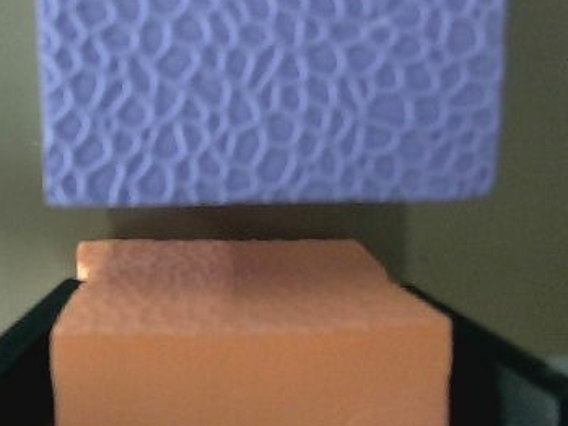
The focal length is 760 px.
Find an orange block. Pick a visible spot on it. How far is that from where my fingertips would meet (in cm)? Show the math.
Where the fingertips would meet: pixel (235, 293), depth ~ 15.9 cm
Orange block: pixel (227, 369), depth ~ 11.0 cm
Forward = object depth - fingertip depth = 11.0 - 15.9 = -4.9 cm
Right of the fingertips ~ -0.5 cm
Down from the fingertips ~ -0.1 cm
Straight-line distance = sqrt(forward**2 + right**2 + down**2) = sqrt((-4.9)**2 + (-0.5)**2 + (-0.1)**2) = 4.9 cm
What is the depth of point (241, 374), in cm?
11.0
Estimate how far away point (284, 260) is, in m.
0.151
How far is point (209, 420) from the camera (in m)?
0.110
